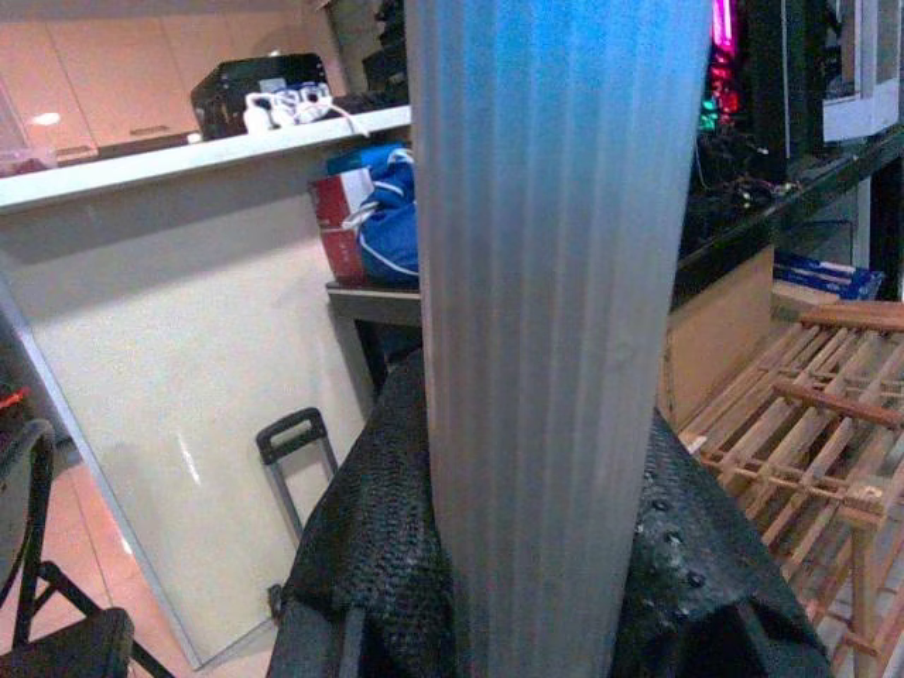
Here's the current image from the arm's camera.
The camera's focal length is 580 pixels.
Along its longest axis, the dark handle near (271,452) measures 0.14 meters.
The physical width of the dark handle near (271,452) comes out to 0.07 meters.
